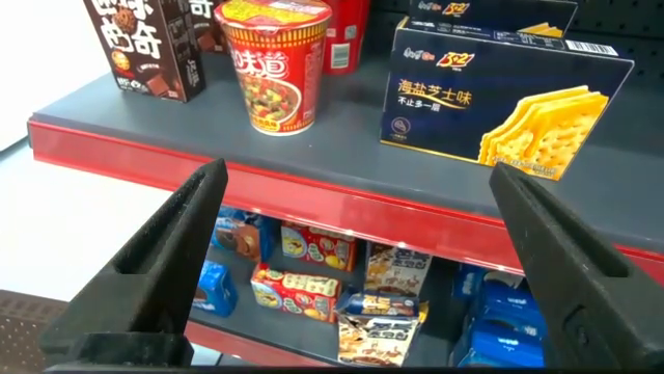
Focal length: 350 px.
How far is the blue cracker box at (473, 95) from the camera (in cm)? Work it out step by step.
Actual span ≈ 15.7 cm
Endpoints: (388, 83), (600, 115)
Span in the image = √((600 − 388)² + (115 − 83)²) = 214 px
Distance = focal length × actual span / span in the image = 350 × 15.7 / 214 = 25.7 cm
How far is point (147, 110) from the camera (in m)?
0.353
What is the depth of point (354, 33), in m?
0.390
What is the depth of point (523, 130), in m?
0.273
